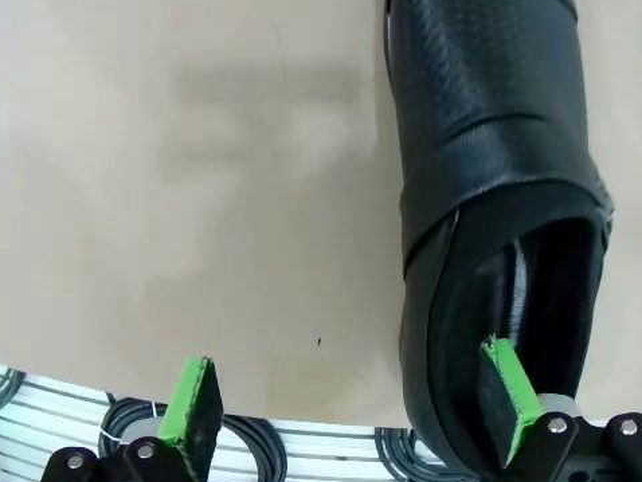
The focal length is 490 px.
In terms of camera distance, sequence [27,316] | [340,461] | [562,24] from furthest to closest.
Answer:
[340,461] > [27,316] > [562,24]

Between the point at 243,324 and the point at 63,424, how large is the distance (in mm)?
327

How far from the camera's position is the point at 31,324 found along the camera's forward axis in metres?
0.234

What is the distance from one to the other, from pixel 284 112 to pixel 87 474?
164mm

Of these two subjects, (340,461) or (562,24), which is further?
(340,461)

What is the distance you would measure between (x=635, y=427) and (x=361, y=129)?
0.162m

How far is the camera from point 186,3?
0.191m

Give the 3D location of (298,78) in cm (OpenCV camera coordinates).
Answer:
(-1.0, -7.0, 20.3)

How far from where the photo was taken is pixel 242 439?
42.1 cm

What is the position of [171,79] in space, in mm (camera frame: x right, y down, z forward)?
(-67, -71, 201)

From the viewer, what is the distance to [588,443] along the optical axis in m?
0.090

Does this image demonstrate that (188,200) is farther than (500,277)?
Yes

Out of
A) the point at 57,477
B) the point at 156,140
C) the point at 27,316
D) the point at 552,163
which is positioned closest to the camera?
the point at 57,477

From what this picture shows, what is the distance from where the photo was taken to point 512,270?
14.3 centimetres

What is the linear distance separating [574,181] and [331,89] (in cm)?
11.4

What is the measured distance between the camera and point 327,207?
21.9 cm

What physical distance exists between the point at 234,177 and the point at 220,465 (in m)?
0.339

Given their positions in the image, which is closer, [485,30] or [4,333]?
[485,30]

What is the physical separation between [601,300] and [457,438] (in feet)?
0.471

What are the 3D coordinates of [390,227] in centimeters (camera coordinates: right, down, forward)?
(3.2, -0.6, 22.3)

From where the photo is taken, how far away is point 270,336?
0.237 metres

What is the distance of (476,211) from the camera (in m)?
0.136

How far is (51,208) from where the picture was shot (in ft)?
0.708
